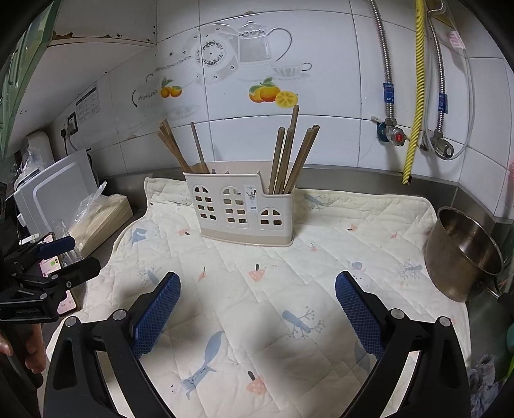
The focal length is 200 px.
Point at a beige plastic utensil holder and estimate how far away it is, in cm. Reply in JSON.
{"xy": [234, 209], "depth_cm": 33.9}
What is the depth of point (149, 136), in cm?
44.9
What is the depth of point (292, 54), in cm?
28.6
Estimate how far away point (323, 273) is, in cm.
29.6
